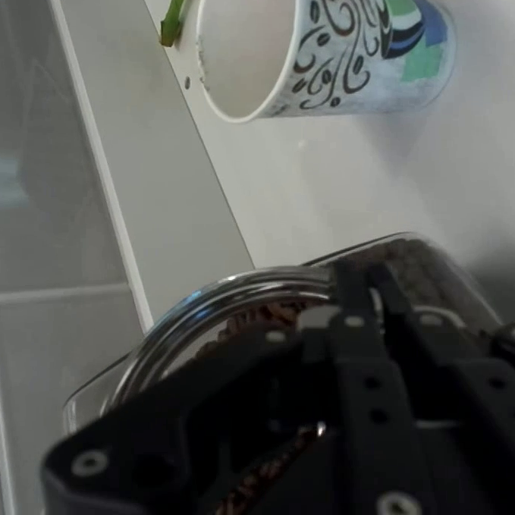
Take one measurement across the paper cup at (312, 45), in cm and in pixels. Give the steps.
True size ≈ 13.1 cm
Opposite edges: (196, 45), (453, 45)
Size in the image = 453 - 196 = 257 px
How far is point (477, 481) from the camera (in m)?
0.083
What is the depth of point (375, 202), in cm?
34.2
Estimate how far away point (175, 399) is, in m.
0.100
